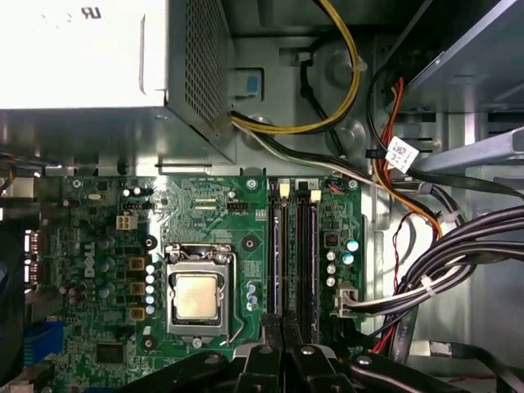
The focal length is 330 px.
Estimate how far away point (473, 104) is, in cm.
21.4
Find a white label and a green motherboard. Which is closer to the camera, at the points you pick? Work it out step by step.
White label: pixel (401, 155), depth ≈ 15.3 cm
Green motherboard: pixel (166, 266), depth ≈ 23.5 cm
Comparison: 15.3 < 23.5
Closer: white label
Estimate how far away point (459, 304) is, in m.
0.244
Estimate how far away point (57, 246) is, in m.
0.245
